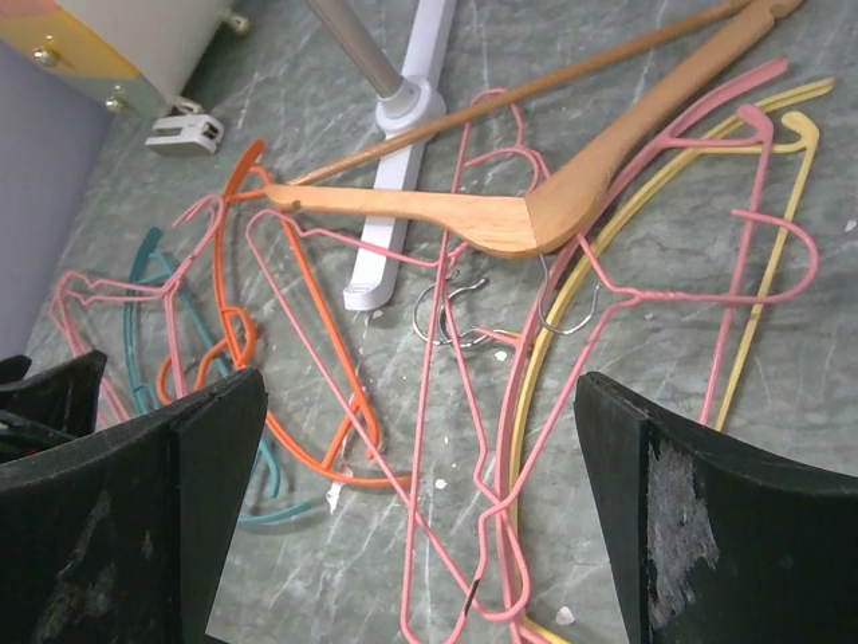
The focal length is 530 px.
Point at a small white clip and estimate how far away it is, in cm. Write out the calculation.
Location: (189, 134)
Opposite edges: (184, 116), (184, 156)
Size in pixels = 156 - 116 = 40 px
True size: about 4.5 cm
Distance = focal length * true size / size in pixels = 530 * 4.5 / 40 = 59.6 cm
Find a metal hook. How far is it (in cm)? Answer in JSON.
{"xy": [543, 289], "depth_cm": 34.5}
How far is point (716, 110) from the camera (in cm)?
34.6
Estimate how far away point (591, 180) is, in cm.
33.9
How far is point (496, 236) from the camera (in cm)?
34.9
